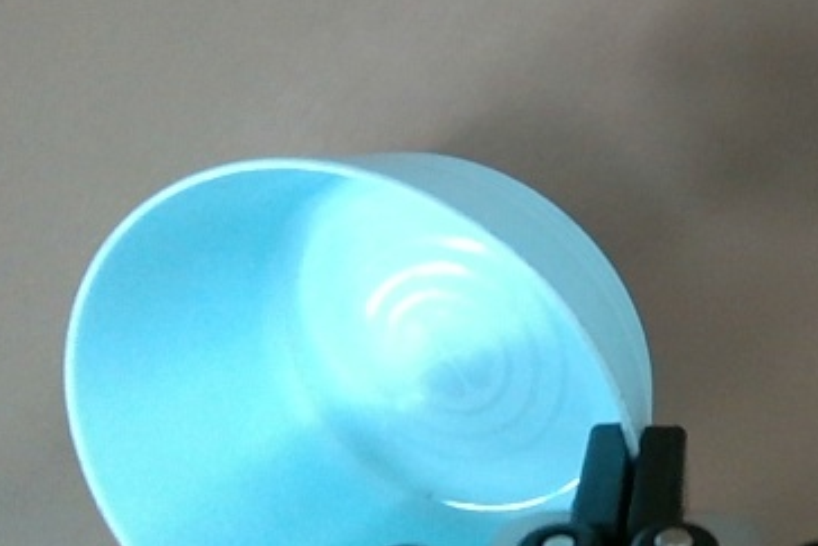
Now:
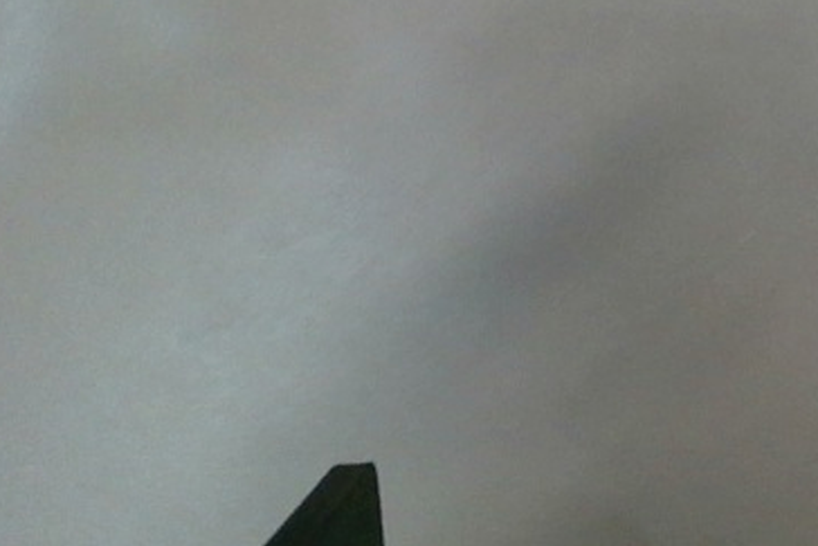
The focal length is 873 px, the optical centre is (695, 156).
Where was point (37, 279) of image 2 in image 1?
out of view
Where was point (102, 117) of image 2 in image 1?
out of view
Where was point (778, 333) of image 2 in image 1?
out of view
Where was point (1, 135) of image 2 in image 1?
out of view
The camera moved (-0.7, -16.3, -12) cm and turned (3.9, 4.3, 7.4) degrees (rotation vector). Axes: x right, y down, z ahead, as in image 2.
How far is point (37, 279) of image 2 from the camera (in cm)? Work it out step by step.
Same point in image 1: out of view, so can't triangulate
Depth by eye ≈ 42.1 cm
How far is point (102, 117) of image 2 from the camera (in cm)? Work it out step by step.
Same point in image 1: out of view, so can't triangulate
Depth by eye ≈ 39.5 cm
